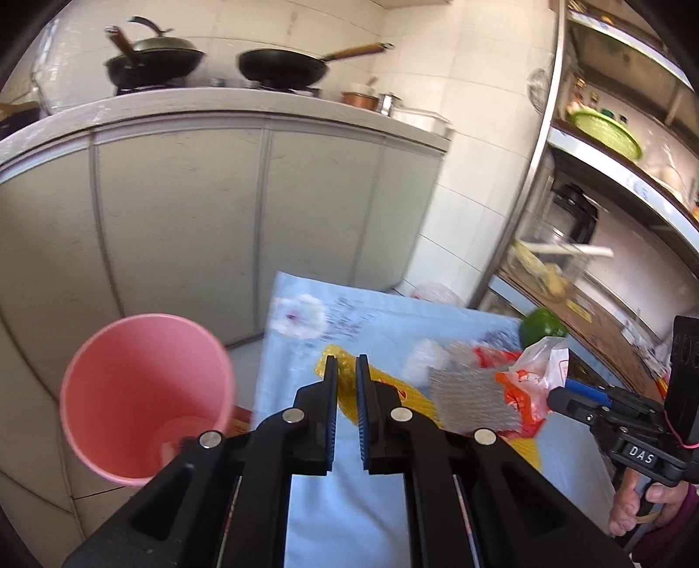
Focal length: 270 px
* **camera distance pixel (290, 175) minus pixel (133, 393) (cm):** 34.1
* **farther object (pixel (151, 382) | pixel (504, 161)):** pixel (504, 161)
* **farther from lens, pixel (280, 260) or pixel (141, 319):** pixel (280, 260)
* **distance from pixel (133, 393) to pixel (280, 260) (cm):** 56.1
